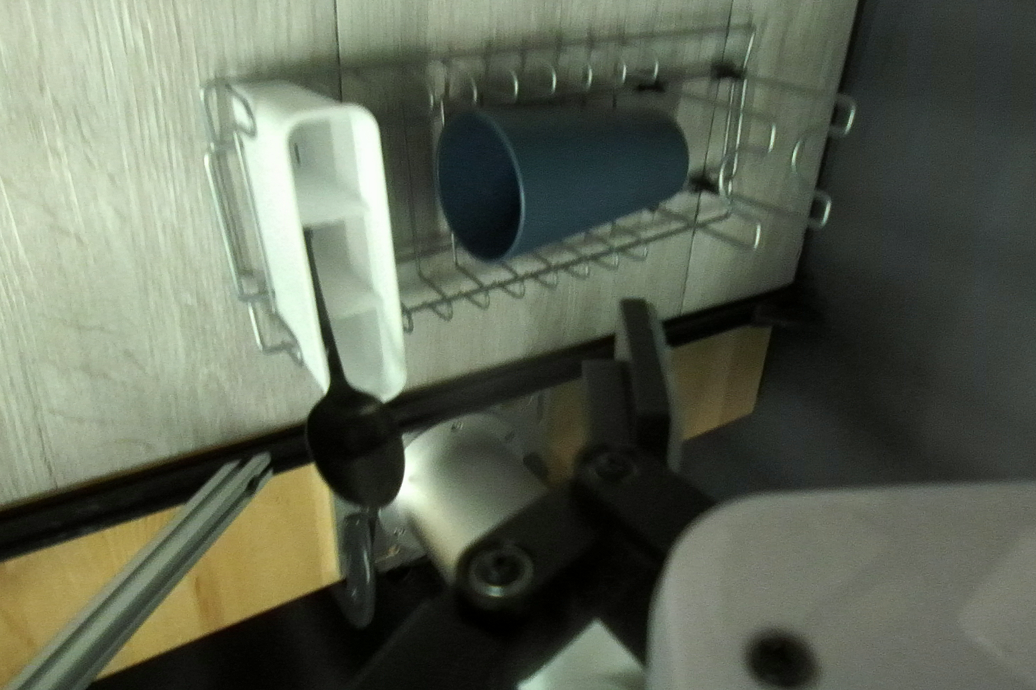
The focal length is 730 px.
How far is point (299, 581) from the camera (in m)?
0.544
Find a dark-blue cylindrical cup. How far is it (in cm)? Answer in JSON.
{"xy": [561, 178], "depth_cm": 40.2}
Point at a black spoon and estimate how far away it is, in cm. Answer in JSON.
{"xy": [356, 442], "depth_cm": 32.0}
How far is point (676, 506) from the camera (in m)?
0.100
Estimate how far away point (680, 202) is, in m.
0.593
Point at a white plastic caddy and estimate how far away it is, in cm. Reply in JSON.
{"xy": [382, 247], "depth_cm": 35.3}
